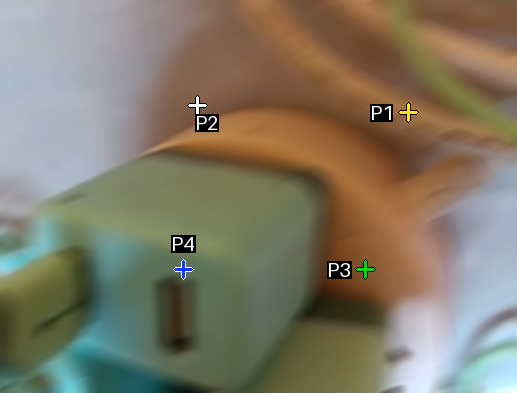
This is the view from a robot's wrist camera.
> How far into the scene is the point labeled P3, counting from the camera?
4.3 inches
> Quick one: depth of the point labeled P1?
4.6 inches
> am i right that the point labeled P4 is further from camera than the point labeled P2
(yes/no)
No
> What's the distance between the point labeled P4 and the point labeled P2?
3.4 inches
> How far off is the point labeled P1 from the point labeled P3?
1.4 inches
